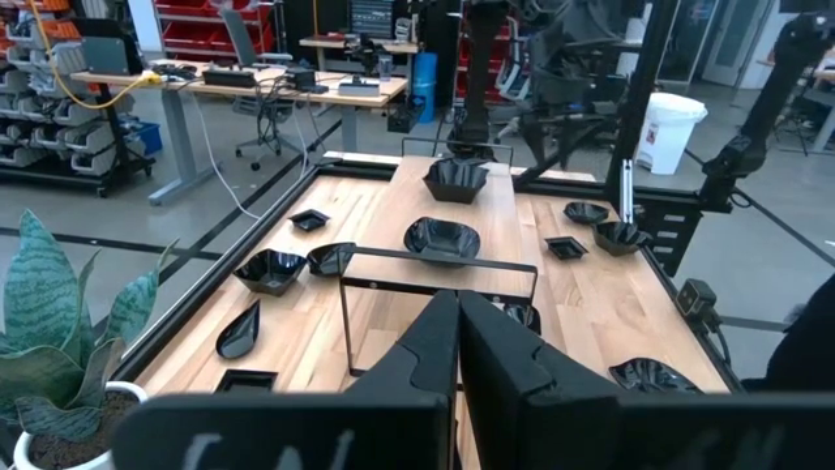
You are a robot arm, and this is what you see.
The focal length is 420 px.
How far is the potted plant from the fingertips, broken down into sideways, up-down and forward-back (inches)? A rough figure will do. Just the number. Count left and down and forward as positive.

(+12, +7, +7)

